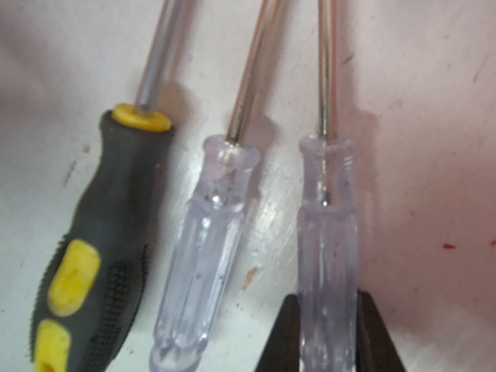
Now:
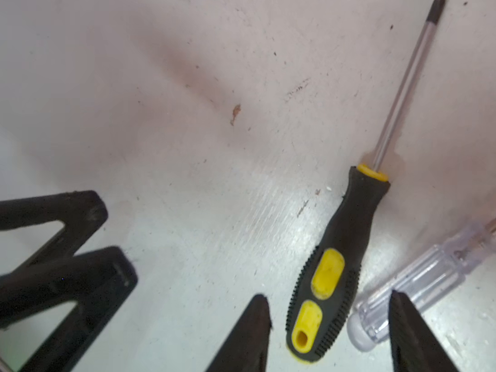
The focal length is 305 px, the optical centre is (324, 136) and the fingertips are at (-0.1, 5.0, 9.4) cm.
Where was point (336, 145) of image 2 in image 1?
[102, 77]
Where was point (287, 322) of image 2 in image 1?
[31, 349]
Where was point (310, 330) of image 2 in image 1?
[55, 359]
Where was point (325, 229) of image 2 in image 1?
[76, 211]
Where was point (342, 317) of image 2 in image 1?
[108, 330]
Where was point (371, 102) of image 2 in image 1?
[144, 7]
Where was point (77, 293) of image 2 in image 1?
out of view
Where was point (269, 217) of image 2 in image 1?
[27, 188]
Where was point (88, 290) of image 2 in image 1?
out of view
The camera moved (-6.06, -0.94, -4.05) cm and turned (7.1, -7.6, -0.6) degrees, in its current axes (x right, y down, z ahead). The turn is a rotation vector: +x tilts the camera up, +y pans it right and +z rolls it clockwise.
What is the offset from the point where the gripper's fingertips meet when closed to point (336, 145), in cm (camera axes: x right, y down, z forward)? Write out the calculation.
Same point in image 1: (102, 77)
Lens distortion: small
With the camera's turn undone = (102, 77) rotated by (-7.1, 7.6, 0.6) degrees = (162, 117)
Shift in x = 162 - 336 = -174 px
Pixels from centre = 162 - 324 = -162 px
Depth = (focal length × move right - pixels from centre × move ahead) / shift = (305 × (-6.06) - (-162) × (-4.05)) / (-174) = (-1848.3 - 656.1) / (-174) = -2504.4 / (-174) = 14.4 cm
Right of the camera = (x - centre x) × depth / focal length = (336 - 324) × 14.4 / 305 = 0.6 cm
Down from the camera = (y - centre y) × depth / focal length = (145 - 136) × 14.4 / 305 = 0.4 cm
From the fingertips = (right, down, depth) - fingertips = (0.6, 0.4, 14.4) - (-0.1, 5.0, 9.4) = (0.7, -4.6, 5.0) cm
Would closing now pinch that exact spot? no
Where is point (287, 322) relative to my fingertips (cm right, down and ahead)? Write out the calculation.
Same point in image 1: (31, 349)
Lens distortion: small
With the camera's turn undone = (31, 349) rotated by (-7.1, 7.6, 0.6) degrees = (76, 378)
Shift in x = 76 - 287 = -211 px
Pixels from centre = 76 - 324 = -248 px
Depth = (focal length × move right - pixels from centre × move ahead) / shift = (305 × (-6.06) - (-248) × (-4.05)) / (-211) = (-1848.3 - 1004.4) / (-211) = -2852.7 / (-211) = 13.5 cm
Right of the camera ≈ -1.6 cm
Down from the camera ≈ 7.7 cm
From the fingertips = (right, down, depth) - fingertips = (-1.6, 7.7, 13.5) - (-0.1, 5.0, 9.4) = (-1.5, 2.7, 4.1) cm
Would closing now pinch that exact spot? no
